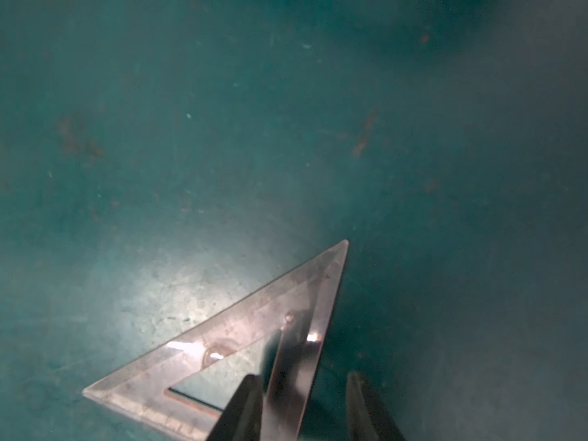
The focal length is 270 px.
Q: Does the small smoky triangle at column 263, row 312 lie on the left-hand or right-hand side of the gripper?
A: Left
Q: Which one, up or down in the camera frame, makes the tool point straight at the small smoky triangle at column 263, row 312?
A: Up
Q: how far in front of the tool tip is the small smoky triangle at column 263, row 312, along the approach
Roughly is fine. Spell it out.
A: Twenty millimetres
